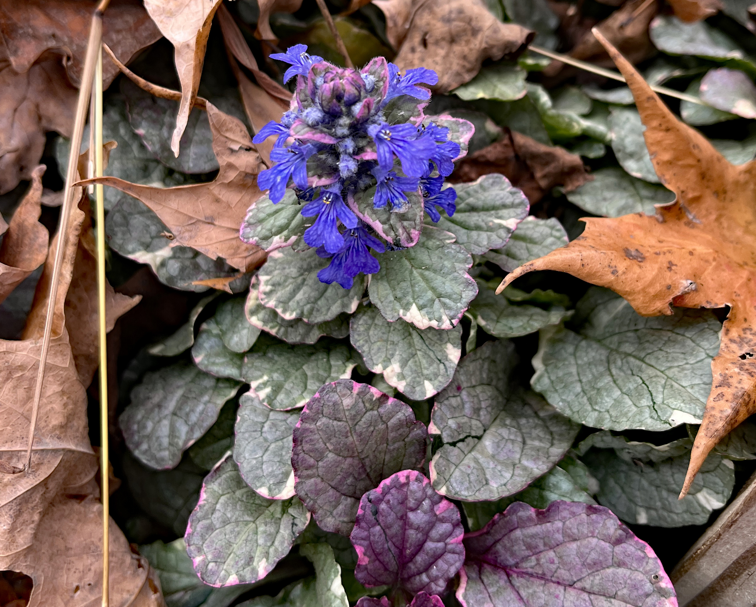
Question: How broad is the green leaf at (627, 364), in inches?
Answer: It's about 2 in across.

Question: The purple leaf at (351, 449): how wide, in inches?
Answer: 2 in, roughly.

